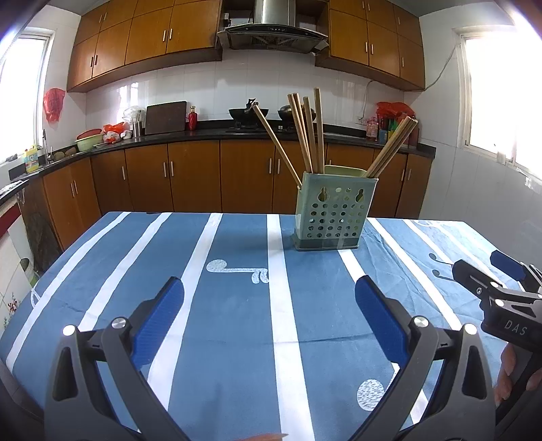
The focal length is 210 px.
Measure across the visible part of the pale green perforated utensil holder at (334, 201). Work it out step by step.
True size: about 15.9 cm
Opposite edges: (329, 249), (340, 166)
Apparent size = sqrt((340 - 329)^2 + (249 - 166)^2) = 84 px
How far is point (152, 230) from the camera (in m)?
0.402
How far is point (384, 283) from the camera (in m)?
0.296
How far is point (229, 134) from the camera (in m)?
1.322
